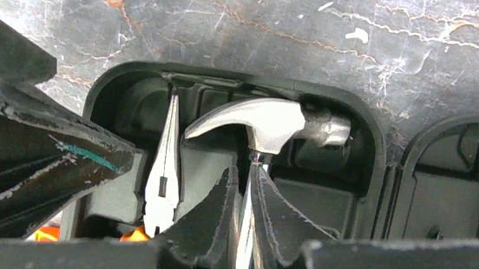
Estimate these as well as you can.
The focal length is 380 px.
Input: For alignment with the black case at (368, 197), what lateral step should the arm take? In meters, please. Answer in JSON. Use signs: + is right.
Output: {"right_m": 0.053}
